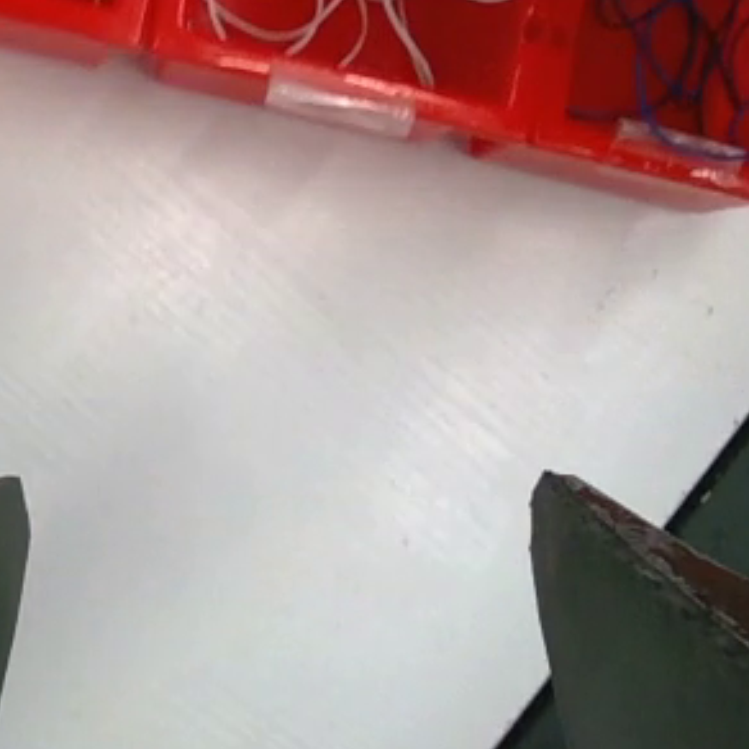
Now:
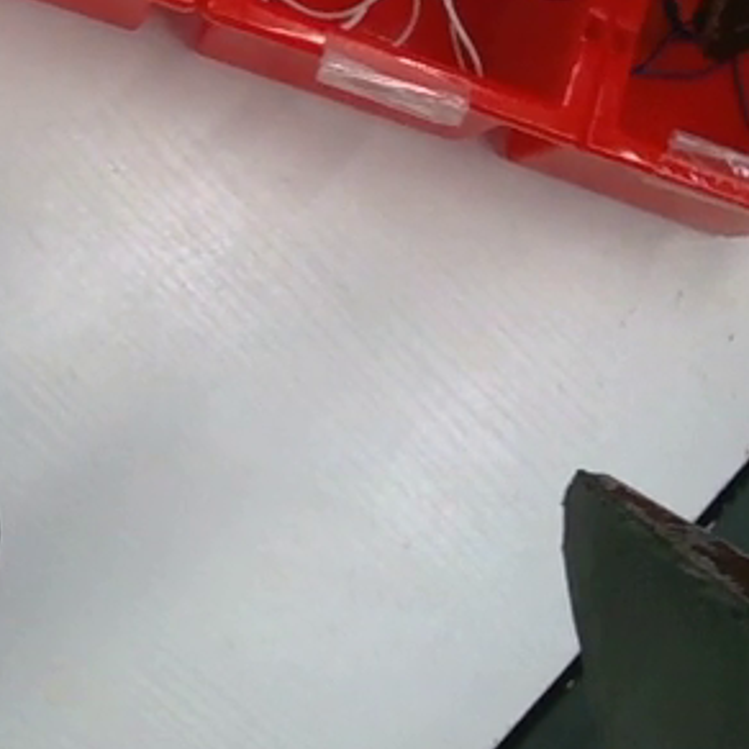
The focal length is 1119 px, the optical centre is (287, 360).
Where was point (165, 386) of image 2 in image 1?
[156, 405]
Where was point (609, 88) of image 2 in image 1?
[552, 85]
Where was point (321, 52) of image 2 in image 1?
[268, 80]
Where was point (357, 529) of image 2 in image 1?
[355, 528]
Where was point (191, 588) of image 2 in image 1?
[198, 597]
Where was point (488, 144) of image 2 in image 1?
[451, 144]
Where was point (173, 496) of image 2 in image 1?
[173, 510]
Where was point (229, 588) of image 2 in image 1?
[235, 594]
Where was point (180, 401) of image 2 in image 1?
[172, 419]
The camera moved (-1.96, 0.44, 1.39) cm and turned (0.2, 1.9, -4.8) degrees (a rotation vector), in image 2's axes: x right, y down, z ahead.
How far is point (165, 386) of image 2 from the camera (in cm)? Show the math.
Match in image 1: (156, 405)
Lens distortion: small
Corrected for the turn = (156, 405) rotated by (-0.2, -1.9, 4.8) degrees = (115, 396)
Shift in x = 115 - 165 = -50 px
Pixels from centre = 115 - 287 = -172 px
Depth = (focal length * move right - pixels from centre * move ahead) / shift = (1119 * (-1.96) - (-172) * 1.39) / (-50) = (-2193.24 - (-239.08)) / (-50) = -1954.16 / (-50) = 39.1 cm
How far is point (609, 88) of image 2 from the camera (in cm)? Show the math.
Match in image 1: (552, 85)
Lens distortion: small
Corrected for the turn = (552, 85) rotated by (-0.2, -1.9, 4.8) degrees = (535, 113)
Shift in x = 535 - 609 = -74 px
Pixels from centre = 535 - 287 = 248 px
Depth = (focal length * move right - pixels from centre * move ahead) / shift = (1119 * (-1.96) - 248 * 1.39) / (-74) = (-2193.24 - 344.72) / (-74) = -2537.96 / (-74) = 34.3 cm
